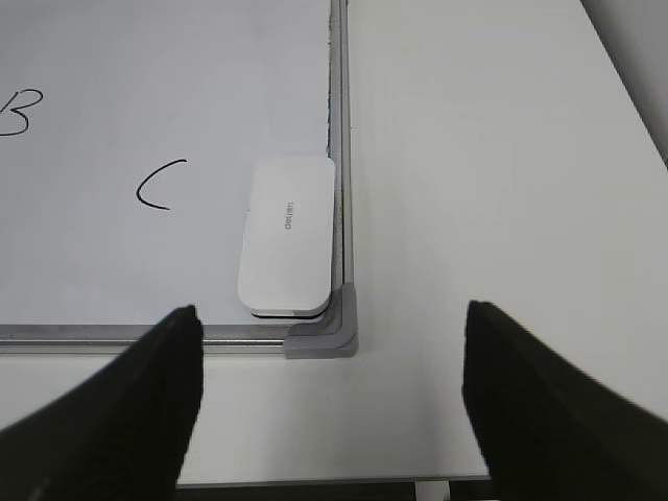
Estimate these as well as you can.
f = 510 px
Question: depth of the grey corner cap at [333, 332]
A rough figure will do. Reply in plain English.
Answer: Along the camera's viewing axis, the grey corner cap at [333, 332] is 34 cm out.

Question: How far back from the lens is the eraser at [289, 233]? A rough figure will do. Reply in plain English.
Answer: The distance between the lens and the eraser at [289, 233] is 36 cm.

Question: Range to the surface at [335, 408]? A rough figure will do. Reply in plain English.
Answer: Relative to the camera, the surface at [335, 408] sits at a depth of 32 cm.

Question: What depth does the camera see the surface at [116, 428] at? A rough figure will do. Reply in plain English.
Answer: Relative to the camera, the surface at [116, 428] sits at a depth of 8 cm.

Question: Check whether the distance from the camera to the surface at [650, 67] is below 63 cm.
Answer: yes

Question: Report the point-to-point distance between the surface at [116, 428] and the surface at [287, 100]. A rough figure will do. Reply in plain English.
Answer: The Euclidean distance from the surface at [116, 428] to the surface at [287, 100] measures 43 cm.

